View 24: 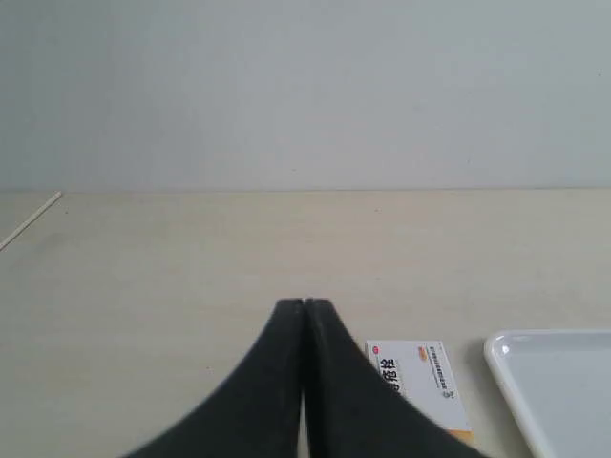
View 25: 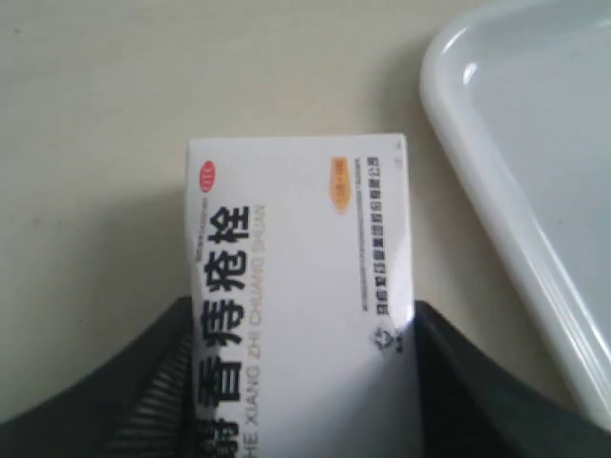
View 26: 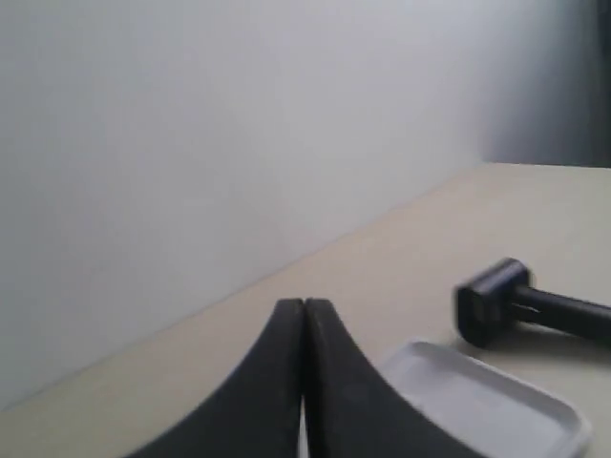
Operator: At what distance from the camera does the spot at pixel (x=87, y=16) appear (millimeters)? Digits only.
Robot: 602
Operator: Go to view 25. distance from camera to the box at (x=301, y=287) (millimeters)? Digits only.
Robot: 101
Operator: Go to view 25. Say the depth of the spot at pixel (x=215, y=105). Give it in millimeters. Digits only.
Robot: 189
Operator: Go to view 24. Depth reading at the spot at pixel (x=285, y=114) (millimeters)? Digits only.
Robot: 685
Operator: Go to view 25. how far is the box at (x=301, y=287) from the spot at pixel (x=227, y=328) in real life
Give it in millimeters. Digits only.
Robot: 18
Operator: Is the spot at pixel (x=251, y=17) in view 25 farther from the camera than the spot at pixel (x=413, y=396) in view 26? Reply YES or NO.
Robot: NO
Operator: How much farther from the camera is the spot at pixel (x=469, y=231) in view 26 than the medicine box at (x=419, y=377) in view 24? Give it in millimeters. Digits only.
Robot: 395
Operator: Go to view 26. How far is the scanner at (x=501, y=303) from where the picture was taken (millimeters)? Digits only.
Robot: 501
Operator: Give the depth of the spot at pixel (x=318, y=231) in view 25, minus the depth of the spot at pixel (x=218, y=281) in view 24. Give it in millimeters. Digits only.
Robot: -425
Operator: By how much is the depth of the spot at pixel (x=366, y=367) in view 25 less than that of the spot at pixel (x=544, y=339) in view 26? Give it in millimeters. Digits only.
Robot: 407
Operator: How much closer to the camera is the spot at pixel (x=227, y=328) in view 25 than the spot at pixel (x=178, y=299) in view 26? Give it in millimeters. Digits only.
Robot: 635
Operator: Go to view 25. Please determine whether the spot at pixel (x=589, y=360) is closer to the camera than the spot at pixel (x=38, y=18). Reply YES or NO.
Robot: YES
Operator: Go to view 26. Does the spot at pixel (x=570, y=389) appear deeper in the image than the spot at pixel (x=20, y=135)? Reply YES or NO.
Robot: NO
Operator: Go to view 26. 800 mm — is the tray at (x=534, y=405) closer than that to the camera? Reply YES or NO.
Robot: YES
